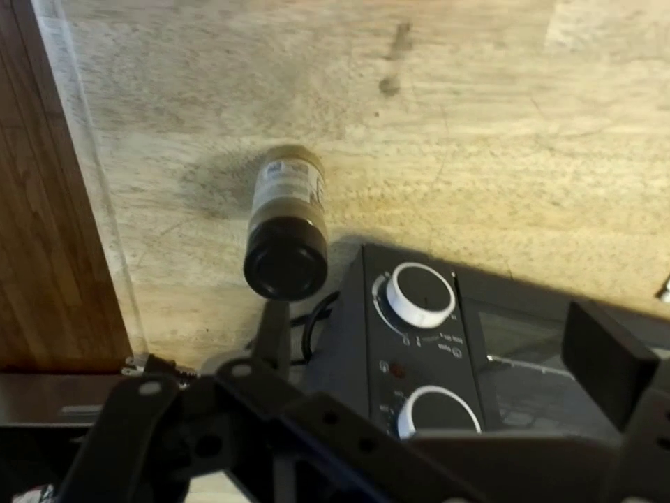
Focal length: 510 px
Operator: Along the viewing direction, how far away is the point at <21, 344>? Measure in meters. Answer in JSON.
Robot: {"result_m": 1.629}
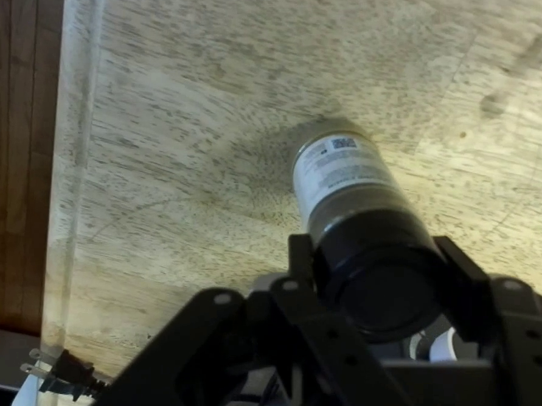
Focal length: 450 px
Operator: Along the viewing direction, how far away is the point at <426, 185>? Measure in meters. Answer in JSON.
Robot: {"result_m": 0.230}
